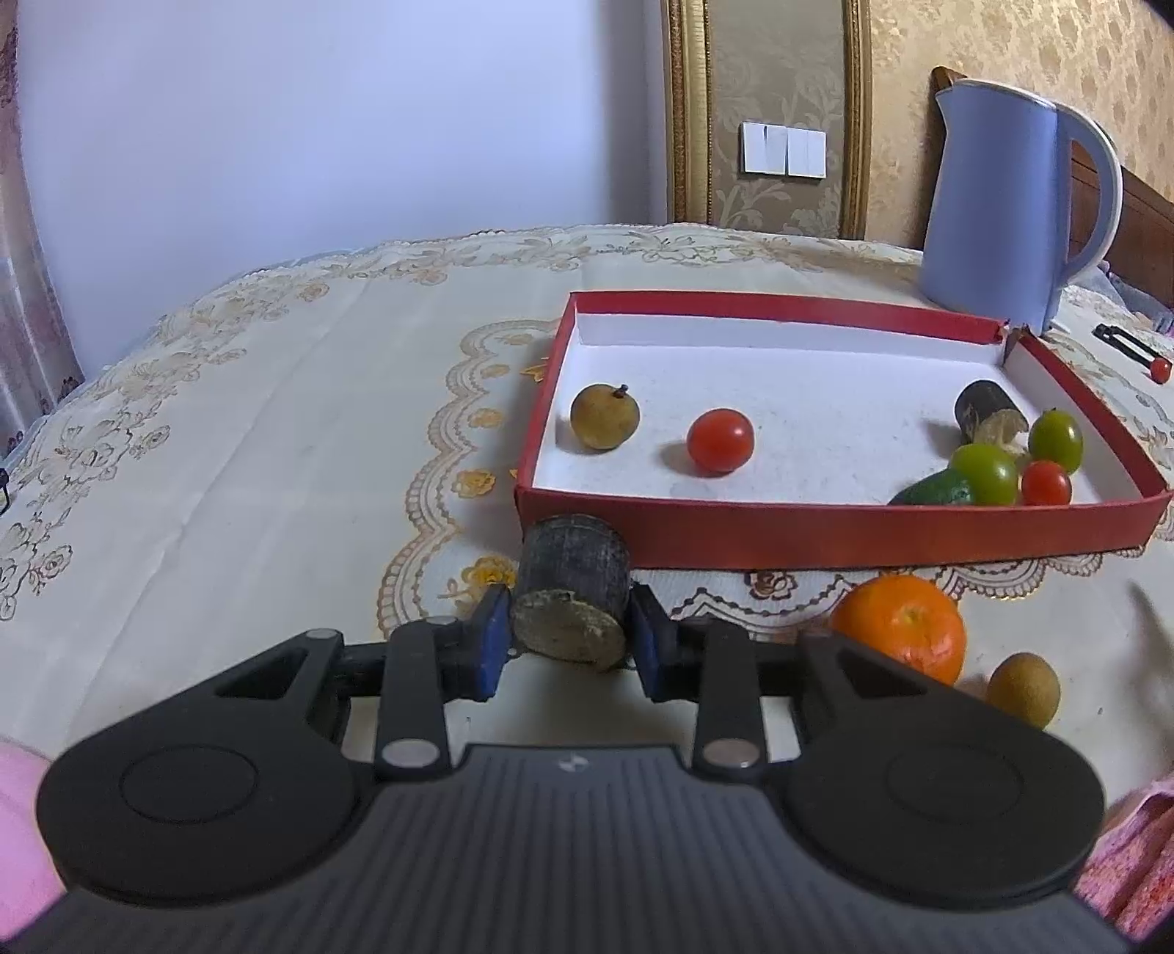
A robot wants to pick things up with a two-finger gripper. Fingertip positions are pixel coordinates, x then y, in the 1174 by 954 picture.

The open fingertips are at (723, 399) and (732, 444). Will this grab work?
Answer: No

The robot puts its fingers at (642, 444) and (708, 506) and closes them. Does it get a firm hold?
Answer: No

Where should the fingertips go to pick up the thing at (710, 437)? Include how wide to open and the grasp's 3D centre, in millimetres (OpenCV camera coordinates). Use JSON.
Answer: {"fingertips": [[668, 455], [764, 457]], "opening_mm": 41, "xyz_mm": [58, -4, 221]}

